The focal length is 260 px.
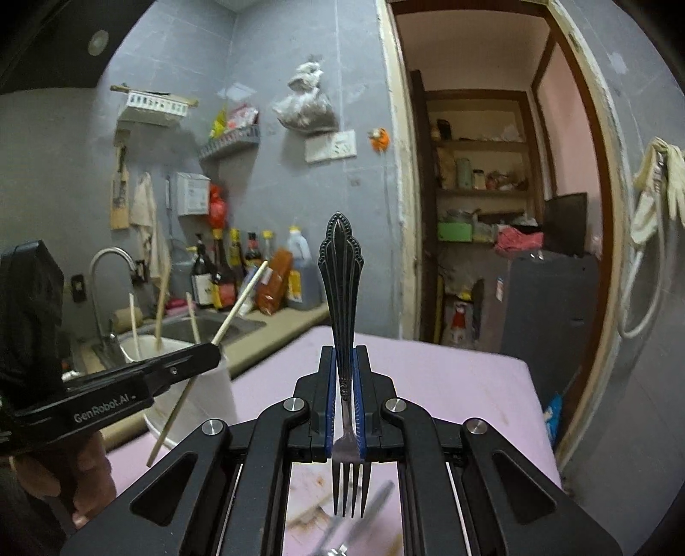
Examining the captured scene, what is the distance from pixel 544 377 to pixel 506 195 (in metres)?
1.300

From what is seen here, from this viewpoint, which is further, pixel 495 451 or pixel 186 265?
pixel 186 265

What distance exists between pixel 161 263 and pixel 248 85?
79.5cm

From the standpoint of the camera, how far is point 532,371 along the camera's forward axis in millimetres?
899

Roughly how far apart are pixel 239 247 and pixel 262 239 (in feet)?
0.292

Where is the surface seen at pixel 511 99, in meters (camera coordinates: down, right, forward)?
(-1.385, 1.282, 1.269)

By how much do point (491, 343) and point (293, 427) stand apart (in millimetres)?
1305

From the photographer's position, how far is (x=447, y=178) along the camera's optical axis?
1721 mm

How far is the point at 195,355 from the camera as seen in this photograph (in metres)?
0.146

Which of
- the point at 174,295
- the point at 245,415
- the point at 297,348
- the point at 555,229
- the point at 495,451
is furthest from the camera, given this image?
the point at 555,229

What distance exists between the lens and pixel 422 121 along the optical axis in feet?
4.295

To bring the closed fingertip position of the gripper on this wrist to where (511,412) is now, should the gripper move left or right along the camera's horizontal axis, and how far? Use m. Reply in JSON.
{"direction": "right", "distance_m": 0.234}

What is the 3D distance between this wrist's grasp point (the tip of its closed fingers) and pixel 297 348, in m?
0.415

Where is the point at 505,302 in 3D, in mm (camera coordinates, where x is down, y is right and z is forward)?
(70, 681, 929)

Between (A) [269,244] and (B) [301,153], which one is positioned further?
(A) [269,244]

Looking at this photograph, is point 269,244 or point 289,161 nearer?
point 289,161

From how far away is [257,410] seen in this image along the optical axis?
0.331 m

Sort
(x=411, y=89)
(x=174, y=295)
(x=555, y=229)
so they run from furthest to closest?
(x=555, y=229)
(x=174, y=295)
(x=411, y=89)

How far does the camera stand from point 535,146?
1.278 meters

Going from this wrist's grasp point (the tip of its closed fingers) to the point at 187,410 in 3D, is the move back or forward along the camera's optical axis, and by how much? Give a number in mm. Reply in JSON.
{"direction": "forward", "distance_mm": 73}

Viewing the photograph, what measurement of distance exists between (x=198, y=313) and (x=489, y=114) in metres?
2.254

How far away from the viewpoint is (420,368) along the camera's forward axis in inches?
16.57

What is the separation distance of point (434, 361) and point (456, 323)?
124.7cm

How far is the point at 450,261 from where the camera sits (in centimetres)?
184.4

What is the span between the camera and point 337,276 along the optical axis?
11.2 cm

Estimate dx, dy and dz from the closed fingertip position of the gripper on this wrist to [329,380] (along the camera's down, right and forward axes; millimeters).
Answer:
(-1, -5, -34)

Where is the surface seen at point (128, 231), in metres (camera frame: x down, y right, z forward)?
(-0.177, -0.687, 0.638)
